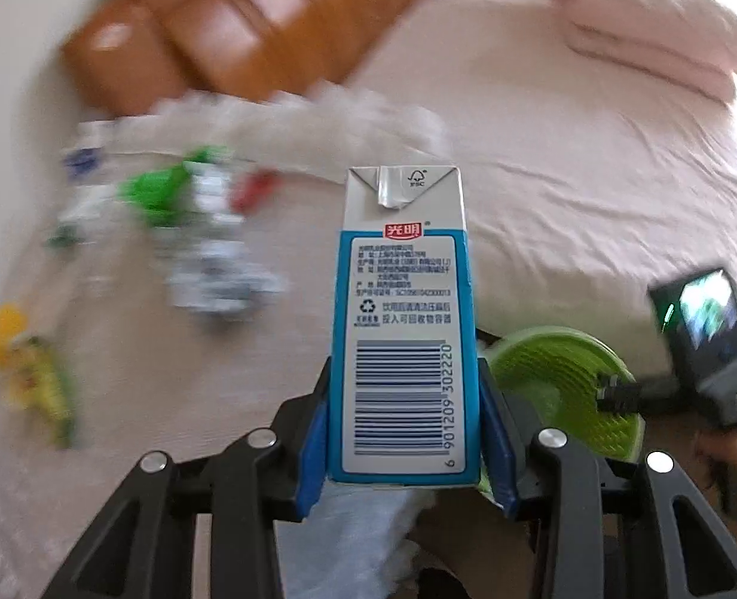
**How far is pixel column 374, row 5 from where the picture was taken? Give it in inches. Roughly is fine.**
32 in

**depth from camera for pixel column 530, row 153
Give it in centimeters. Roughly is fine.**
64 cm

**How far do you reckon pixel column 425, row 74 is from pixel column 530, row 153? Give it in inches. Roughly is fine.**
15 in

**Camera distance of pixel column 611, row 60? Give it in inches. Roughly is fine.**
30 in

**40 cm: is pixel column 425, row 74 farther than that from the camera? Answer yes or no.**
yes

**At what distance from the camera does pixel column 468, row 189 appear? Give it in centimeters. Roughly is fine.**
62 cm

